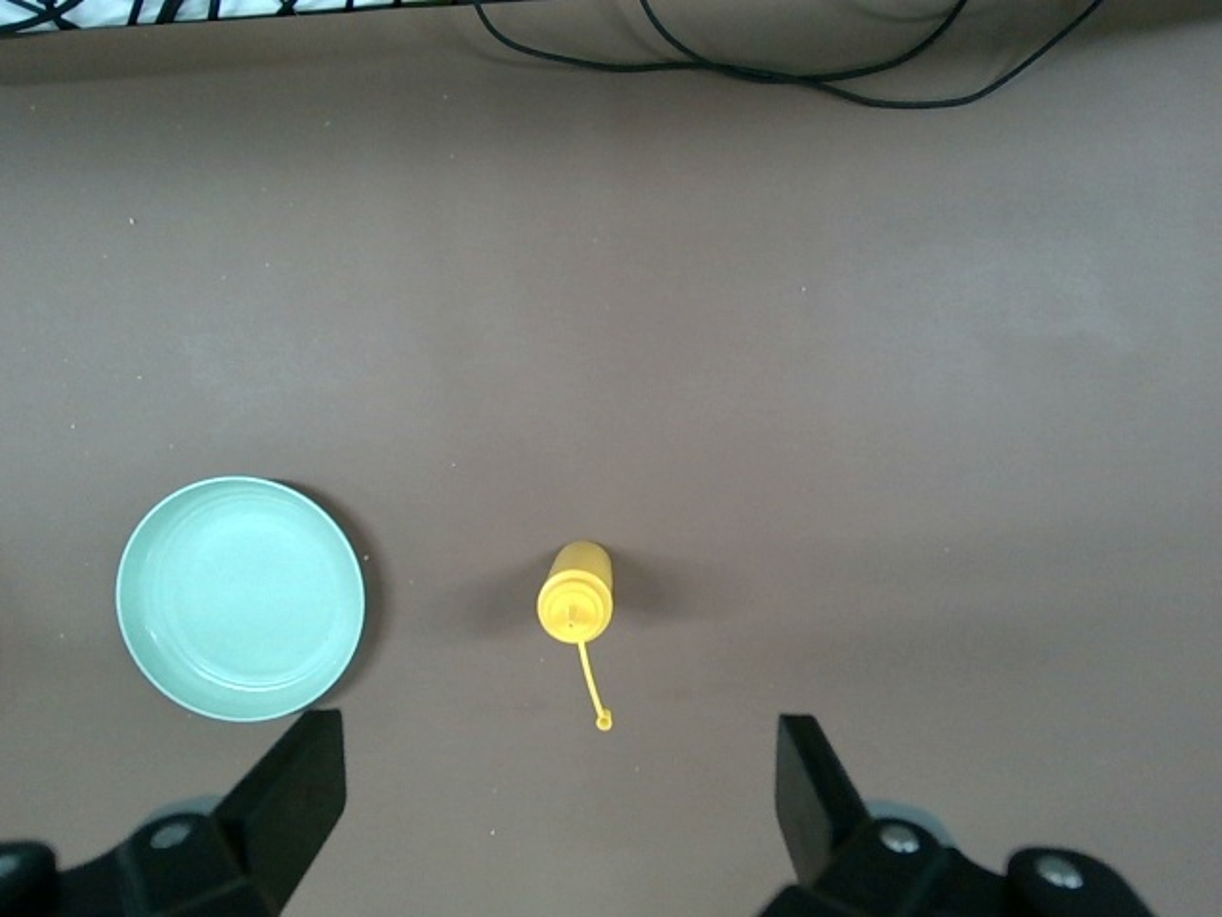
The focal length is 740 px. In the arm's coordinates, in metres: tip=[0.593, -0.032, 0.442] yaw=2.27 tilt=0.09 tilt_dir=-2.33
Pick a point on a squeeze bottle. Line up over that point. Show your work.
Squeeze bottle: at (577, 593)
Spot straight below the gripper: (603, 521)
Offset right in the image ≈ -0.014 m
Offset up in the image ≈ -0.029 m
Image right, in the arm's axes = (cos(yaw), sin(yaw)) = (cos(2.27), sin(2.27)) = (-0.644, 0.765)
Image up, in the arm's axes = (-sin(yaw), cos(yaw)) = (-0.765, -0.644)
Move = offset right × image right + offset up × image up = -0.014 × (-0.644, 0.765) + (-0.029) × (-0.765, -0.644) = (0.031, 0.008) m
New position = tip + move = (0.593, -0.032) + (0.031, 0.008) = (0.624, -0.024) m
Distance to move = √(0.031² + 0.008²) = 0.032 m
Lined up before moving (within 0.02 m)? 0.032 ≥ 0.02, so no
